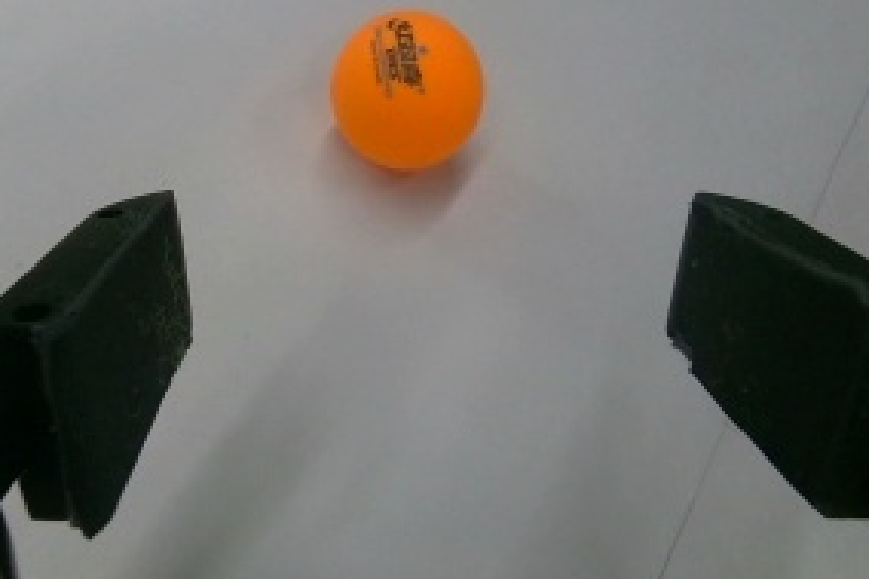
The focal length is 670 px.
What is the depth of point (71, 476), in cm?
7.4
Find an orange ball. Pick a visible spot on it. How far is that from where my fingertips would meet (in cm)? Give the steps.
Where the fingertips would meet: pixel (417, 262), depth: about 10.8 cm
Orange ball: pixel (408, 68), depth: about 15.6 cm
Ahead = object depth - fingertip depth = 15.6 - 10.8 = 4.8 cm
Right of the fingertips: about 0.0 cm
Down from the fingertips: about -4.8 cm
Total distance = sqrt(ahead^2 + right^2 + down^2) = sqrt(4.8^2 + 0.0^2 + (-4.8)^2) = 6.8 cm
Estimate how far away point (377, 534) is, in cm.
14.5
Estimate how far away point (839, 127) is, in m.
0.234
